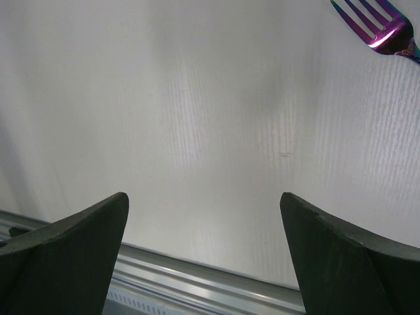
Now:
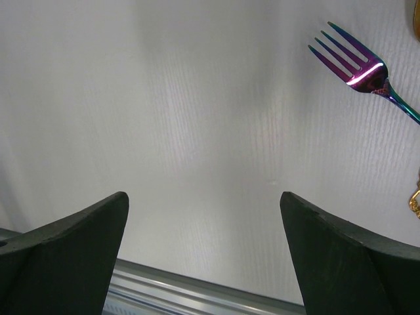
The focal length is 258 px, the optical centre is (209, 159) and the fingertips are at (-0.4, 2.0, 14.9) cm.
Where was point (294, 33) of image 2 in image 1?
out of view
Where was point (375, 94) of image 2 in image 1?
[399, 55]
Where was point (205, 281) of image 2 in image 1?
[213, 267]
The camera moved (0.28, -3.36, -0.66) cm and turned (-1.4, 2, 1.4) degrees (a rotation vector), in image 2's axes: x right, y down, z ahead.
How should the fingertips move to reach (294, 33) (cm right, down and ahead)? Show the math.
In image 1: out of view, so can't triangulate
Estimated depth ≈ 19.9 cm
Right of the camera = (x - centre x) × depth / focal length = (294 - 209) × 19.9 / 258 = 6.6 cm
Down from the camera = (y - centre y) × depth / focal length = (33 - 159) × 19.9 / 258 = -9.7 cm
From the fingertips = (right, down, depth) - fingertips = (6.6, -9.7, 19.9) - (-0.4, 2.0, 14.9) = (7.0, -11.7, 5.0) cm
Is that point where the fingertips would close? no
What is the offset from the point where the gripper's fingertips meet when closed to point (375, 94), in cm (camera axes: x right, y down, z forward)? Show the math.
In image 1: (399, 55)
Lens distortion: small
Corrected for the turn = (399, 55) rotated by (1.4, -2, -1.4) degrees = (385, 46)
Parallax in y = 46 - 94 = -48 px
Pixels from centre = 46 - 159 = -113 px
Depth = (focal length × move down - pixels from centre × move ahead) / parallax = (258 × (-3.36) - (-113) × (-0.66)) / (-48) = (-866.88 - 74.58) / (-48) = -941.46 / (-48) = 19.6 cm
Right of the camera ≈ 12.8 cm
Down from the camera ≈ -5.1 cm
From the fingertips = (right, down, depth) - fingertips = (12.8, -5.1, 19.6) - (-0.4, 2.0, 14.9) = (13.2, -7.1, 4.7) cm
Is that point where the fingertips would close? no
